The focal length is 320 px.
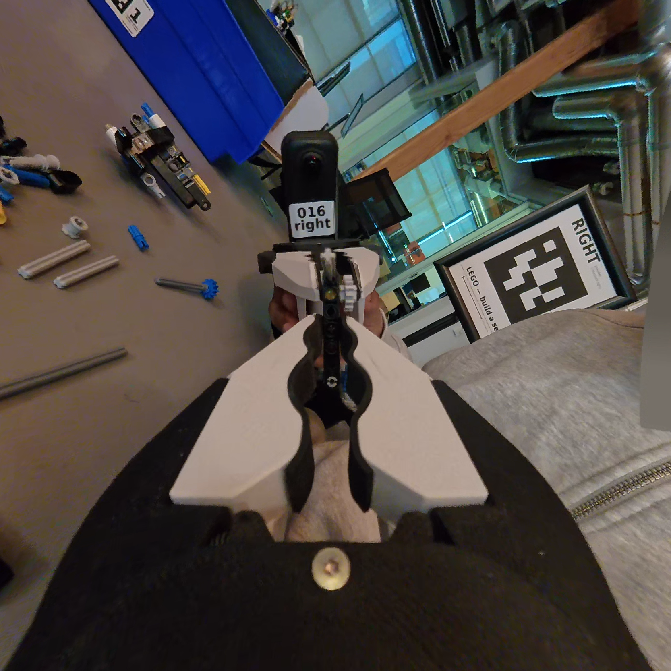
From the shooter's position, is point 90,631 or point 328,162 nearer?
point 90,631

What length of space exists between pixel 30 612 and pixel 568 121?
393.9 centimetres

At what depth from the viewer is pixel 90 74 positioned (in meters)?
0.243

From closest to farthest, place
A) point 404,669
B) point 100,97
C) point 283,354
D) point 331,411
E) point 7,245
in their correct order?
1. point 404,669
2. point 283,354
3. point 7,245
4. point 100,97
5. point 331,411

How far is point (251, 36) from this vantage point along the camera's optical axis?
348 mm

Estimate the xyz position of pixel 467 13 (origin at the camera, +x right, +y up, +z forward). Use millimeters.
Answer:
(1571, 3821, 4041)

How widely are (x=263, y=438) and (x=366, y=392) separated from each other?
34 millimetres

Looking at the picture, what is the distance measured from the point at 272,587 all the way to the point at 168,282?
0.618ft

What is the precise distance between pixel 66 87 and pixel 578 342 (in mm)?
414

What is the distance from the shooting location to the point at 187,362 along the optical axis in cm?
18.3

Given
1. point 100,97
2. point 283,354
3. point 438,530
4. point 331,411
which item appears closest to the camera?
point 438,530

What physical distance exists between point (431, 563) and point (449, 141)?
3043 millimetres

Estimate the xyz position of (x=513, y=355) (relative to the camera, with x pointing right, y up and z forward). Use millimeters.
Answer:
(165, -20, 300)

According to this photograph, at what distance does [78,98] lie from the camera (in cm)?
21.8

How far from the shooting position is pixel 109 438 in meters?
0.125

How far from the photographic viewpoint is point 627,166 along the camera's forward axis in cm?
225.5

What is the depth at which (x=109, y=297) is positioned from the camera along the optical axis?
15.9 centimetres

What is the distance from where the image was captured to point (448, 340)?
5.183 ft

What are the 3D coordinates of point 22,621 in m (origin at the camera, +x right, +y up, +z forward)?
(-0.082, -0.075, 0.082)

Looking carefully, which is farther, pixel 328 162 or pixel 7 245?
pixel 328 162

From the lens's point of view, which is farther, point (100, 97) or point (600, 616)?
point (100, 97)

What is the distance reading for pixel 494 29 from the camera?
137.26 inches
